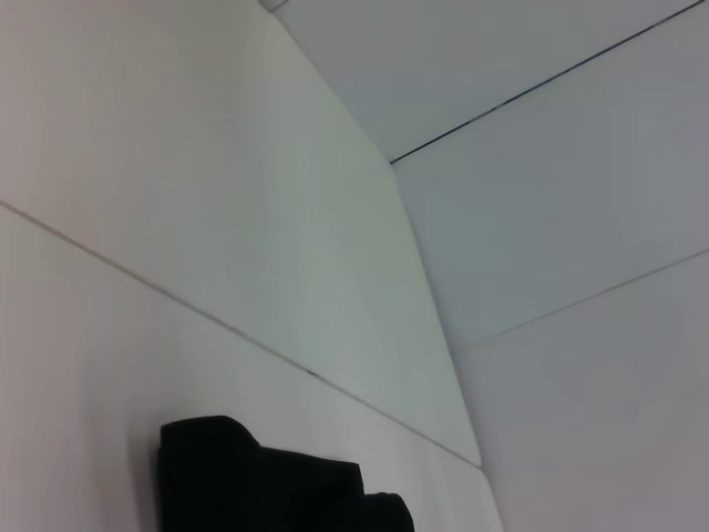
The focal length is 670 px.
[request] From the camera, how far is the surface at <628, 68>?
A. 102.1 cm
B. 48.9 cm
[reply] A.
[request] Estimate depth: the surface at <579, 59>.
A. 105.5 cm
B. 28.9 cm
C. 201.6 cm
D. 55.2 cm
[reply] A.
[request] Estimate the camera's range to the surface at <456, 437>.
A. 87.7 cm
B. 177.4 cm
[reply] A.
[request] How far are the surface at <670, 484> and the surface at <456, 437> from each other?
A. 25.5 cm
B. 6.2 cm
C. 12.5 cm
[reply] A.
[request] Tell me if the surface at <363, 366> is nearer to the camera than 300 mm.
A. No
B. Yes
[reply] A.
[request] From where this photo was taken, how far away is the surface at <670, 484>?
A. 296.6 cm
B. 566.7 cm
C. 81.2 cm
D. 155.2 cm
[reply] C.
